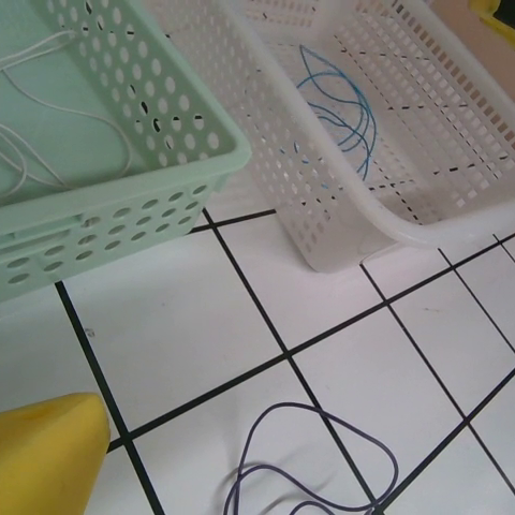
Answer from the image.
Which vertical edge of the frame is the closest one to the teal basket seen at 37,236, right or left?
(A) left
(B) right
A
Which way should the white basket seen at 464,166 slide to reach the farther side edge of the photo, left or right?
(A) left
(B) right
A
